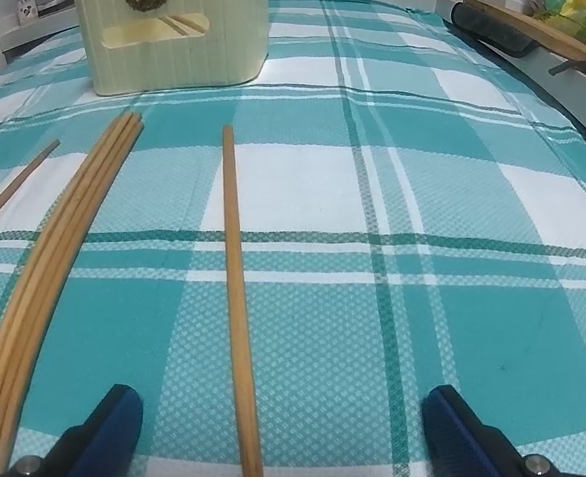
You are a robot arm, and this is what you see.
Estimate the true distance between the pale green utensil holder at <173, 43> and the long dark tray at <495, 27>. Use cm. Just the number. 43.5
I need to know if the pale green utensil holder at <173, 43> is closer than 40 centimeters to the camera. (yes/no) yes
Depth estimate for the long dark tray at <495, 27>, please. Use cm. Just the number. 39.9
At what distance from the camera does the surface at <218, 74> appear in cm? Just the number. 27.3
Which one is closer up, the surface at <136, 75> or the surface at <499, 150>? surface at <499, 150>
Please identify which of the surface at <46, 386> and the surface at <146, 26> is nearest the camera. surface at <46, 386>
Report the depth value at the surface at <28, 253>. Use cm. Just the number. 14.8
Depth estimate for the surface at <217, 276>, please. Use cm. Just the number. 14.2
